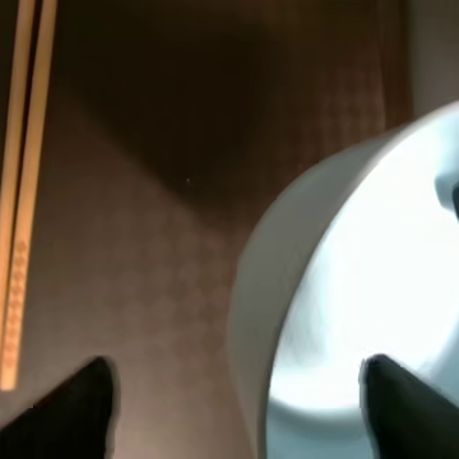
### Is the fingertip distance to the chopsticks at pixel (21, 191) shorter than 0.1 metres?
no

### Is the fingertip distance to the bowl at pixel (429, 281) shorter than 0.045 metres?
no

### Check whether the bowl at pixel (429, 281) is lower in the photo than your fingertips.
no

